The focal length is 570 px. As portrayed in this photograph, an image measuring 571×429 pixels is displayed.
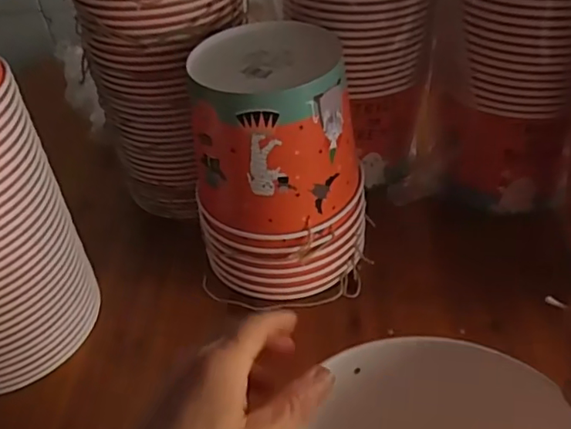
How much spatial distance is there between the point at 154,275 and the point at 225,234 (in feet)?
0.38

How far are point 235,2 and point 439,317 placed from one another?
0.35 metres

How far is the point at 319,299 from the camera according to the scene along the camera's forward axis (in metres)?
0.54

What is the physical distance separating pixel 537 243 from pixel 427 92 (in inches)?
7.86

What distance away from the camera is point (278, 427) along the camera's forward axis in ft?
0.86

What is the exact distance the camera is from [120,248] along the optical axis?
636 mm

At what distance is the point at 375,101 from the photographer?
1.907 feet

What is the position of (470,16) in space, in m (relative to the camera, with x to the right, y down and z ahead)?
(0.162, -0.174, 0.497)

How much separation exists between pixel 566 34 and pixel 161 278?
43.3cm

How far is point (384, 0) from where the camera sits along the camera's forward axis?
508 mm

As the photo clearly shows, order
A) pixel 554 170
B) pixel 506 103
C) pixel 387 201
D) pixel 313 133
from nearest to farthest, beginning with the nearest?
1. pixel 313 133
2. pixel 506 103
3. pixel 554 170
4. pixel 387 201

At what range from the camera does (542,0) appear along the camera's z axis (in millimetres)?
452

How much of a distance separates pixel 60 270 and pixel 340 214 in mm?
256

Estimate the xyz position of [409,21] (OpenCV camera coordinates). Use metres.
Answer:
(0.114, -0.178, 0.522)

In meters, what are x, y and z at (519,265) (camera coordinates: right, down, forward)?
(0.233, 0.051, 0.563)

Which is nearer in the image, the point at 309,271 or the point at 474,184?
the point at 309,271

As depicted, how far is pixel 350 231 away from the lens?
0.54 meters

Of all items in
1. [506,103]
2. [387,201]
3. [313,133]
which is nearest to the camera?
[313,133]

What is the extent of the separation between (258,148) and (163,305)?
7.84 inches

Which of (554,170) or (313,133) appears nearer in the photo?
(313,133)

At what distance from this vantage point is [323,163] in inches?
18.58

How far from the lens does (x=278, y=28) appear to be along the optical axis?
0.48 meters

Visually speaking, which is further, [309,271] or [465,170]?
[465,170]
